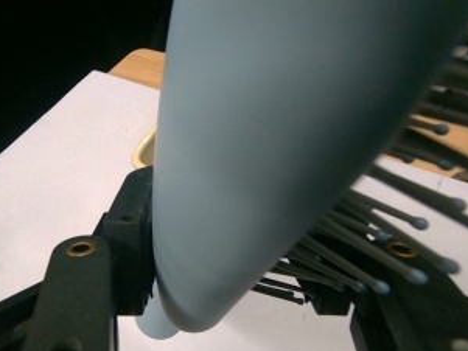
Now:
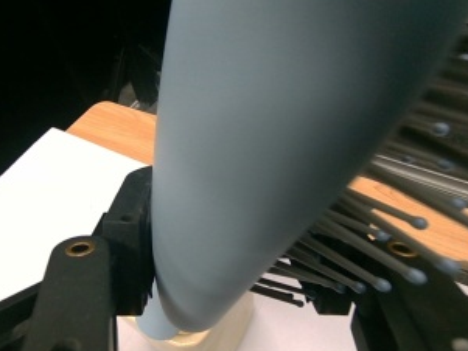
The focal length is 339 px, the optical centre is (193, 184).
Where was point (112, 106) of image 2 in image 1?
[149, 53]
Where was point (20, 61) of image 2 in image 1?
[67, 25]
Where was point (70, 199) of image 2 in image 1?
[109, 125]
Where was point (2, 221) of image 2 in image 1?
[51, 144]
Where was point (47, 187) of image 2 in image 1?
[89, 116]
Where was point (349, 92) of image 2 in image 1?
on the gripper
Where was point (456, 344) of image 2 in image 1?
on the gripper
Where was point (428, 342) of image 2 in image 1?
on the gripper
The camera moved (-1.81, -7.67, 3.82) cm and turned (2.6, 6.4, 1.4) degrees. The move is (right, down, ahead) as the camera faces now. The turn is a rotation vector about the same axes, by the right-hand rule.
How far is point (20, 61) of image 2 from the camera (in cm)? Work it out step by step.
In image 1: (67, 25)
Lens distortion: small
Without the rotation = (67, 25) rotated by (-2.6, -6.4, -1.4) degrees = (21, 40)
Parallax in y = 40 - 61 = -21 px
Pixels from centre = 40 - 184 = -144 px
Depth = (focal length × move down - pixels from centre × move ahead) / parallax = (339 × (-7.67) - (-144) × 3.82) / (-21) = (-2600.13 - (-550.08)) / (-21) = -2050.05 / (-21) = 97.6 cm
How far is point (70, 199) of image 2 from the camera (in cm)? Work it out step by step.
In image 1: (109, 125)
Lens distortion: small
Without the rotation = (109, 125) rotated by (-2.6, -6.4, -1.4) degrees = (67, 142)
Parallax in y = 142 - 199 = -57 px
Pixels from centre = 142 - 184 = -42 px
Depth = (focal length × move down - pixels from centre × move ahead) / parallax = (339 × (-7.67) - (-42) × 3.82) / (-57) = (-2600.13 - (-160.44)) / (-57) = -2439.69 / (-57) = 42.8 cm
